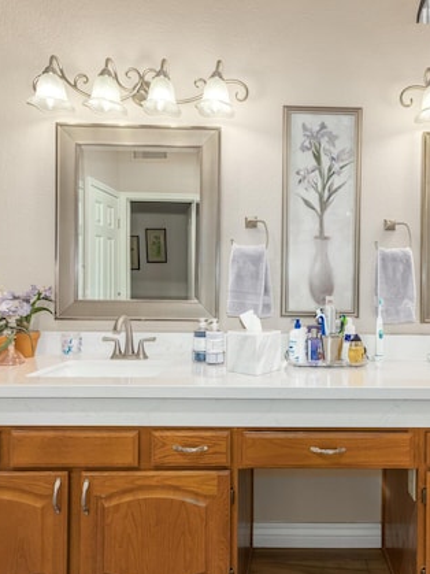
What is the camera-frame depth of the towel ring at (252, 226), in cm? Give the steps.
Edge pixels: (230, 240), (269, 240)
True span across the line of sight ~ 16.3 cm
Apparent span = 269 - 230 = 39 px
Focal length ~ 520 px
Distance = focal length * true span / apparent span = 520 * 16.3 / 39 = 217.3 cm
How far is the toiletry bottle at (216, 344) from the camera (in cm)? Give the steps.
Edge pixels: (215, 319), (215, 365)
True span across the line of sight ~ 16.5 cm
Apparent span = 365 - 319 = 46 px
Distance = focal length * true span / apparent span = 520 * 16.5 / 46 = 186.5 cm
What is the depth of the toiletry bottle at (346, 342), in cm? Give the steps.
Edge pixels: (350, 317), (346, 364)
True span across the line of sight ~ 17.6 cm
Apparent span = sqrt((350 - 346)**2 + (364 - 317)**2) = 47 px
Distance = focal length * true span / apparent span = 520 * 17.6 / 47 = 194.7 cm
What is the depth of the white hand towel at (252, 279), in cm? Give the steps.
Edge pixels: (261, 244), (259, 316)
True span across the line of sight ~ 29.3 cm
Apparent span = sqrt((261 - 259)**2 + (316 - 244)**2) = 72 px
Distance = focal length * true span / apparent span = 520 * 29.3 / 72 = 211.6 cm
